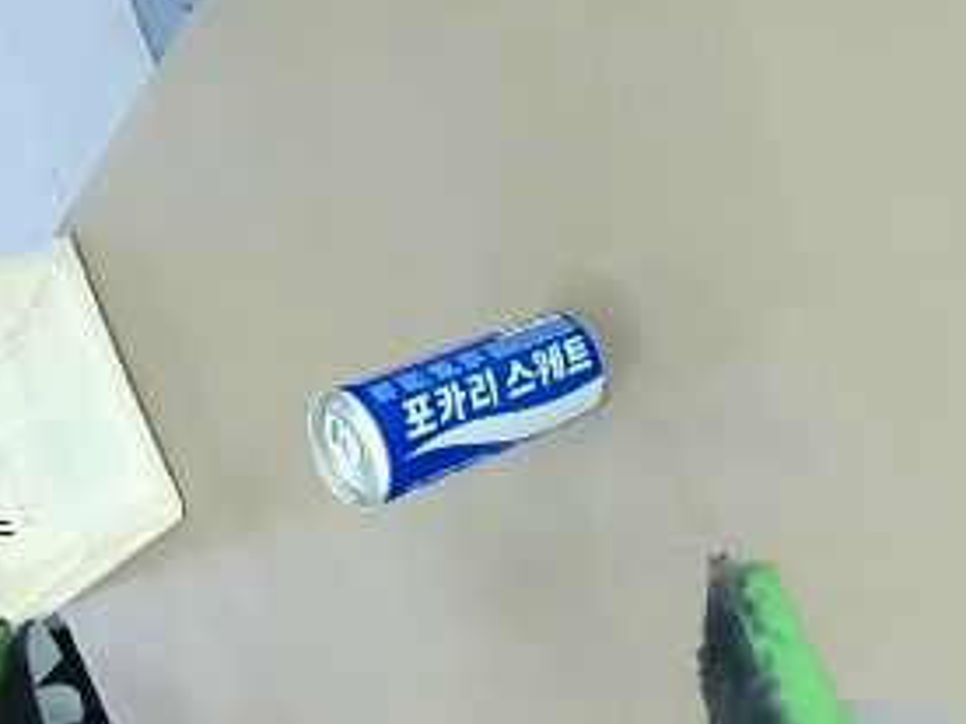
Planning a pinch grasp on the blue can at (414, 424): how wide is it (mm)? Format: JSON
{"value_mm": 47}
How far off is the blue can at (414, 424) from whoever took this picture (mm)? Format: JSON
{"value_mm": 507}
